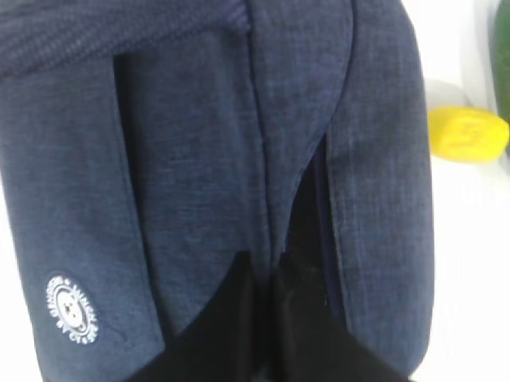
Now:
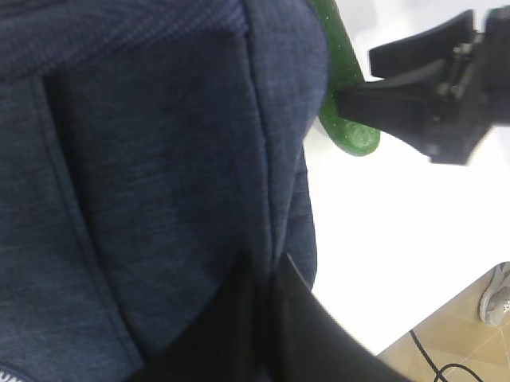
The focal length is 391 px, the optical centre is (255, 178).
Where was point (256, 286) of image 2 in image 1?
on the gripper
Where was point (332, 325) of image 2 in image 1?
on the gripper
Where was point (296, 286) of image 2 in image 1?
on the gripper
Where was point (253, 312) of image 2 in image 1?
on the gripper
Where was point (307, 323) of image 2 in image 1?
on the gripper
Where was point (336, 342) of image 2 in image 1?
on the gripper
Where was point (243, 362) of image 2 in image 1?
on the gripper
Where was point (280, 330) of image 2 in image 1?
on the gripper
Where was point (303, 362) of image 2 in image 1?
on the gripper
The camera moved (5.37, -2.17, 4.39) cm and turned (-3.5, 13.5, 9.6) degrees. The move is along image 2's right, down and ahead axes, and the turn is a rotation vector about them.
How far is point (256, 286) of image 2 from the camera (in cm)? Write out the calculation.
Match in image 1: it moves with the camera, so can't triangulate
Estimated depth ≈ 10.0 cm
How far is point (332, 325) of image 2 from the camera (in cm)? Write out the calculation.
Match in image 1: it moves with the camera, so can't triangulate
Estimated depth ≈ 8.0 cm
